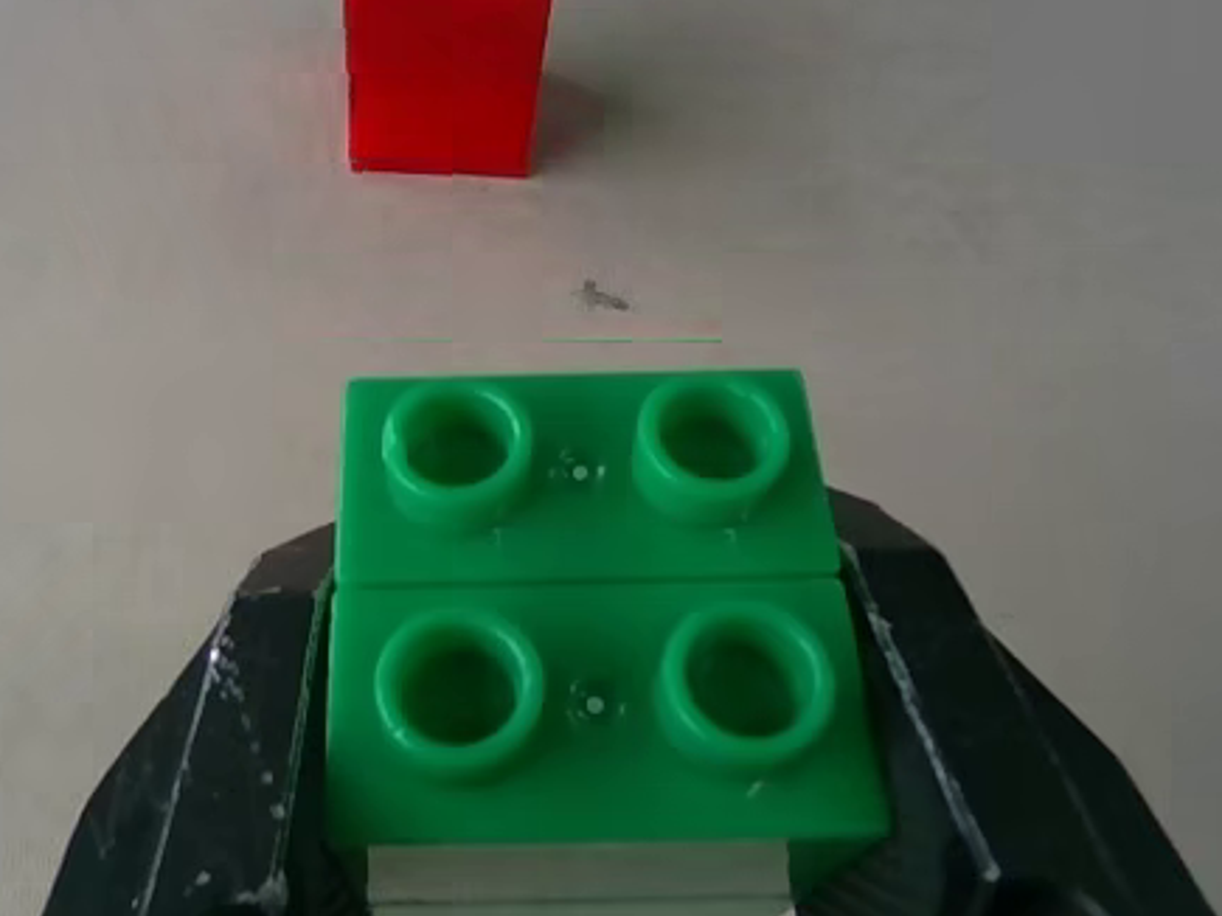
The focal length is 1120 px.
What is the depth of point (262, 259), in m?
0.153
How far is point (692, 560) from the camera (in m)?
0.064
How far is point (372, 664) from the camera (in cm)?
6.2
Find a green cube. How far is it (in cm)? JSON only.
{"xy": [585, 650], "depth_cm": 6.2}
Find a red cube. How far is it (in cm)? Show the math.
Location: (445, 9)
Endpoints: (345, 11), (550, 17)
Span in pixels = sqrt((550 - 345)^2 + (17 - 11)^2) = 205 px
Real span ≈ 2.7 cm
Depth = focal length * real span / span in pixels = 1120 * 2.7 / 205 = 14.8 cm
